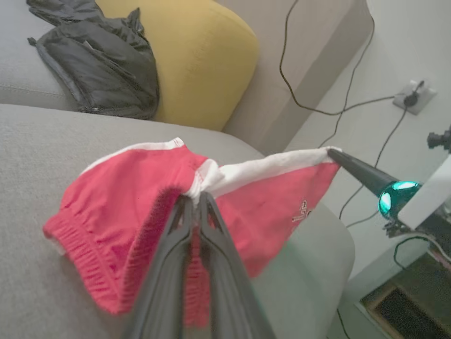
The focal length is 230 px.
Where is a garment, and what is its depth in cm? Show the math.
Position in the image: (94, 50)
Opposite edges: (42, 59), (154, 59)
Size in the image = 154 − 42 = 112 px
Actual size ≈ 28.8 cm
Distance from the camera = focal length × actual size / size in the image = 230 × 28.8 / 112 = 59.1 cm
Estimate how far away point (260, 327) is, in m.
0.051
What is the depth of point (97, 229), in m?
0.163
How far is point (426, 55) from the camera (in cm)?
64.1
